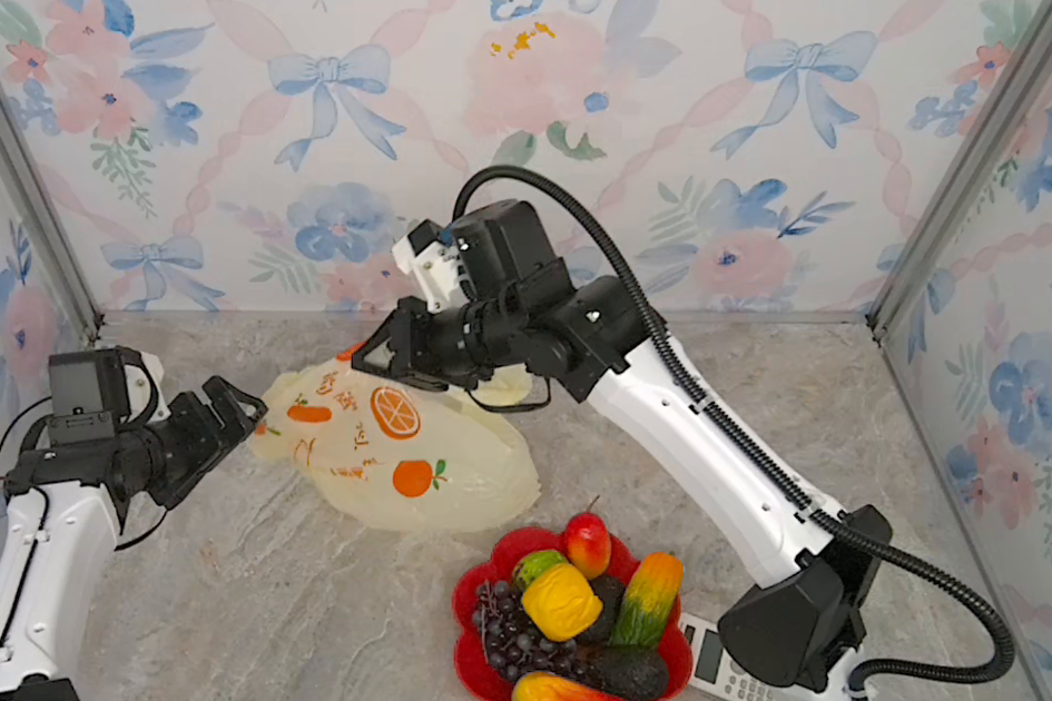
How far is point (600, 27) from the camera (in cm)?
95.8
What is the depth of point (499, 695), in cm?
83.7
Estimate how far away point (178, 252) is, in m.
1.19
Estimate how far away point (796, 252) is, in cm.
121.2
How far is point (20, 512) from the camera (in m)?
0.56
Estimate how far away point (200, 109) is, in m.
1.03
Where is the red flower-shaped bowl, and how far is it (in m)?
(473, 670), 0.866 m
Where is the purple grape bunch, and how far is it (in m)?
(510, 638), 0.883 m
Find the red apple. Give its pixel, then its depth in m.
(589, 540), 0.923 m
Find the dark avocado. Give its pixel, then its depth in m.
(635, 671), 0.829 m
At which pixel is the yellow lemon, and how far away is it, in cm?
(562, 604), 83.3 cm
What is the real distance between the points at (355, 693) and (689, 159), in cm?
77.9
